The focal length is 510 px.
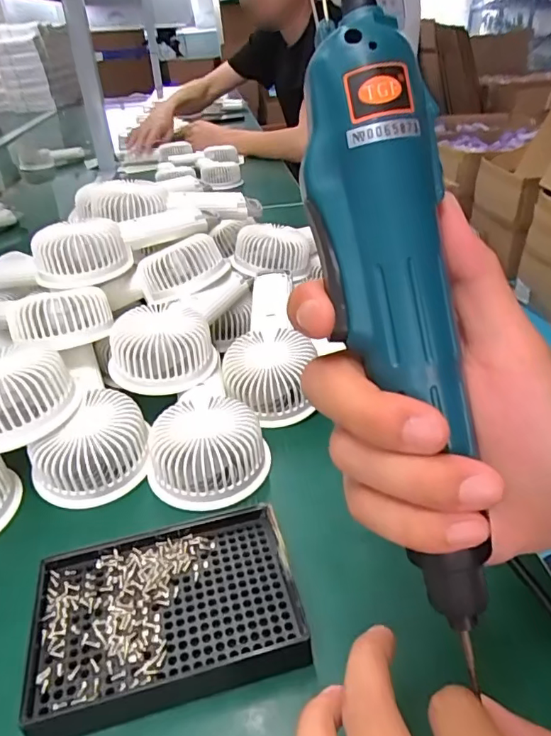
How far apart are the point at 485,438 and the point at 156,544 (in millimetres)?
213

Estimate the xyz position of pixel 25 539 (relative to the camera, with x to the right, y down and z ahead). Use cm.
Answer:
(-17.2, 11.8, 35.0)

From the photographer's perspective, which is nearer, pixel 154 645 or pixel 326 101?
pixel 326 101

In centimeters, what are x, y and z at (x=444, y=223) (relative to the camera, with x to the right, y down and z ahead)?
(5.9, -5.0, 17.4)

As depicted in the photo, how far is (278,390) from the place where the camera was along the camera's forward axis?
1.333 ft

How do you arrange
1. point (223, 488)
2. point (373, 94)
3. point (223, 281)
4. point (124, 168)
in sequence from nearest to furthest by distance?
point (373, 94), point (223, 488), point (223, 281), point (124, 168)

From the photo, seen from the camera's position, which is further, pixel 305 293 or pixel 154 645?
pixel 154 645

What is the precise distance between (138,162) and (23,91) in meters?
1.181

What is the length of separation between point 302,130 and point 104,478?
959 millimetres

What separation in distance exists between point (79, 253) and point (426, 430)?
0.379m

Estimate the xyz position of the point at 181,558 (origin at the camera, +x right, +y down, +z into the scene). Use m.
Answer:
(-0.055, 0.112, 0.302)

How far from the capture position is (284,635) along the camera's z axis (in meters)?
0.263

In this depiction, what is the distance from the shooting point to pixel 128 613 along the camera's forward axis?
27.5cm

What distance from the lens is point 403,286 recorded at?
0.164 m

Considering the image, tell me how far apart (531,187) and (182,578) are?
2124 mm

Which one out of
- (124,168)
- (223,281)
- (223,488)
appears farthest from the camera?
(124,168)

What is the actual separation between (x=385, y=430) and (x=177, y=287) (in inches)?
13.69

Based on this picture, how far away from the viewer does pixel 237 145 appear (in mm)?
1147

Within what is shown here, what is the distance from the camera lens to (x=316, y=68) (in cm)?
16.1

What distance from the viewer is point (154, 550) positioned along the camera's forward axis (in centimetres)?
30.6

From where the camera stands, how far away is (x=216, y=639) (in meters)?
0.264

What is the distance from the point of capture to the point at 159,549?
30.6cm

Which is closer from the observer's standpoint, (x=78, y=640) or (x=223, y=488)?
(x=78, y=640)
